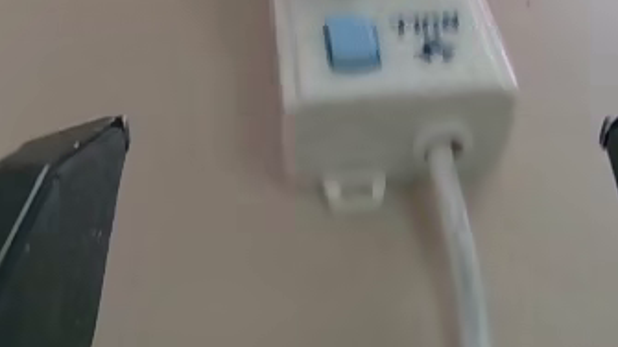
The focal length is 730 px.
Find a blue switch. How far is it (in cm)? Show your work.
Location: (347, 39)
Opposite edges: (325, 46), (378, 41)
Apparent size = sqrt((378 - 325)^2 + (46 - 41)^2) = 53 px
Physical size: about 1.3 cm
Depth = focal length * physical size / apparent size = 730 * 1.3 / 53 = 17.9 cm
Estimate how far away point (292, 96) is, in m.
0.17
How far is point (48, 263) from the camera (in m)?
0.07
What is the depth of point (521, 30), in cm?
23.9
